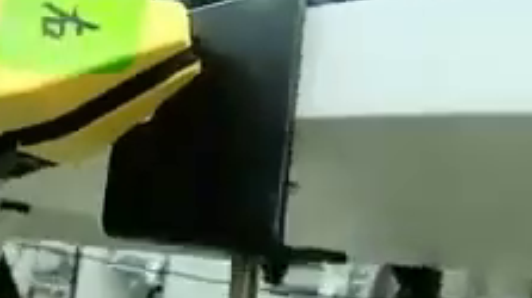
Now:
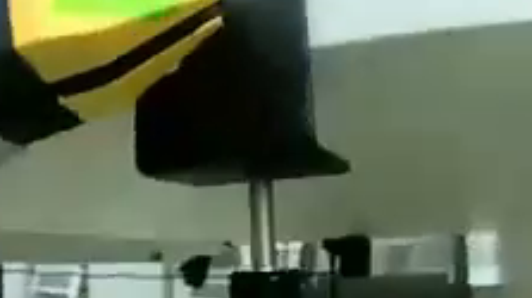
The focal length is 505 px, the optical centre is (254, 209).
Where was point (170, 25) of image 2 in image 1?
[128, 77]
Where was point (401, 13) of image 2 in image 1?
[410, 84]
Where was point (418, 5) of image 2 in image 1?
[432, 76]
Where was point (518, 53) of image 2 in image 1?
out of view
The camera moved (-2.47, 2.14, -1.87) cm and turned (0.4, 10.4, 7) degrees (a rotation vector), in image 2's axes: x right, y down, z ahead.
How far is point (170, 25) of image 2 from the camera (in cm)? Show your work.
In image 1: (128, 77)
Lens distortion: too large to triangulate
Estimated depth ≈ 10.8 cm
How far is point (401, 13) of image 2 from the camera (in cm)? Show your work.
In image 1: (410, 84)
Lens distortion: too large to triangulate
Estimated depth ≈ 10.6 cm
